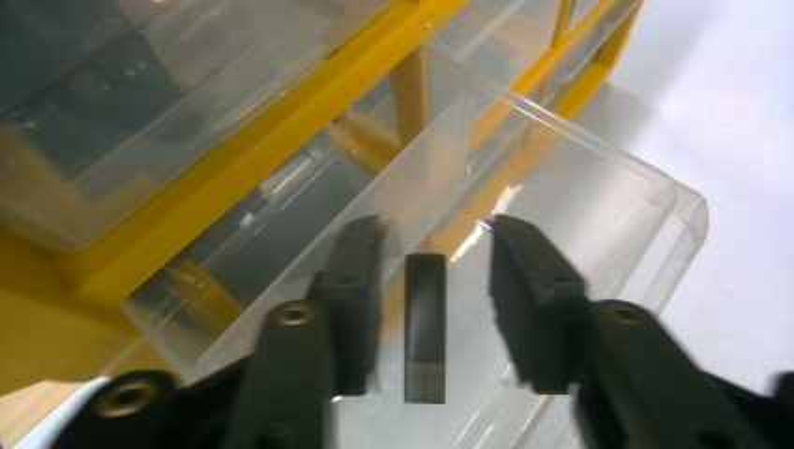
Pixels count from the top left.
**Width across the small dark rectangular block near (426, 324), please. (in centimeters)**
about 1.6 centimeters

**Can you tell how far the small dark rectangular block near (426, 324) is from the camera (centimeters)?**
about 16.2 centimeters

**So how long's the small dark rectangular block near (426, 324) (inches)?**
about 2.3 inches

